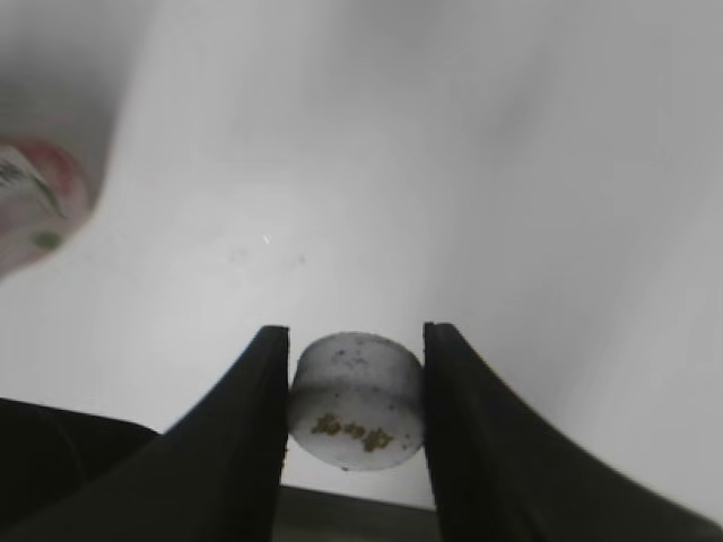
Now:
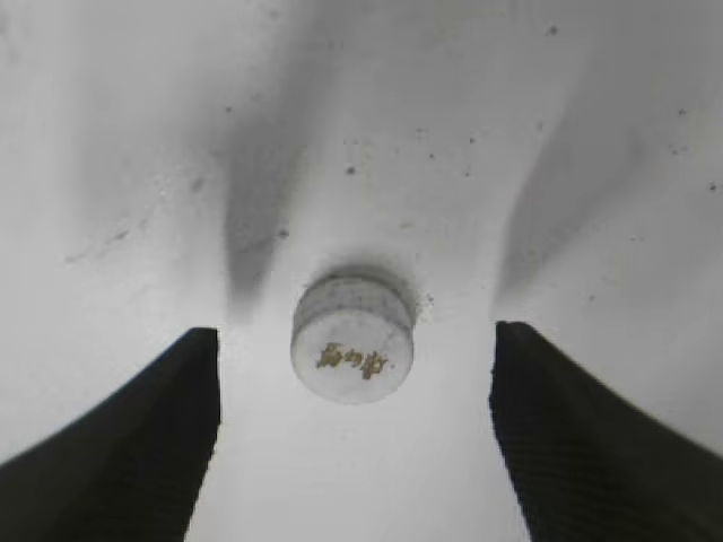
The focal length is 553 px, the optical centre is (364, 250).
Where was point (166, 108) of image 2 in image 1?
[294, 247]
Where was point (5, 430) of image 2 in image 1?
[177, 391]
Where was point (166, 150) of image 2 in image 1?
[290, 261]
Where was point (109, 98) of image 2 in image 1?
[274, 242]
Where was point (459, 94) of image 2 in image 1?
[399, 249]
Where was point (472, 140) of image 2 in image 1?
[403, 265]
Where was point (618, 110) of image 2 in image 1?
[453, 258]
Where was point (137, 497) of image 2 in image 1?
on the gripper
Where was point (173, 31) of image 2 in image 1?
[303, 221]
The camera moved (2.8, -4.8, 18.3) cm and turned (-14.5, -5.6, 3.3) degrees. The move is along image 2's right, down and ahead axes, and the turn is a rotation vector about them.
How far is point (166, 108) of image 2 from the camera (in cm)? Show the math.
Match in image 1: (294, 247)
Lens distortion: small
With the camera's turn undone = (294, 247) rotated by (14.5, 5.6, -3.3) degrees = (343, 107)
Shift in x = 343 − 166 = 177 px
Pixels from centre = 343 − 364 = -21 px
Depth = (focal length × move right − pixels from centre × move ahead) / shift = (553 × 2.8 − (-21) × 18.3) / 177 = (1548.4 − (-384.3)) / 177 = 1932.7 / 177 = 10.9 cm
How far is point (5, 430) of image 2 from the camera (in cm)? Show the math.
Match in image 1: (177, 391)
Lens distortion: small
With the camera's turn undone = (177, 391) rotated by (14.5, 5.6, -3.3) degrees = (245, 255)
Shift in x = 245 − 5 = 240 px
Pixels from centre = 245 − 364 = -119 px
Depth = (focal length × move right − pixels from centre × move ahead) / shift = (553 × 2.8 − (-119) × 18.3) / 240 = (1548.4 − (-2177.7)) / 240 = 3726.1 / 240 = 15.5 cm
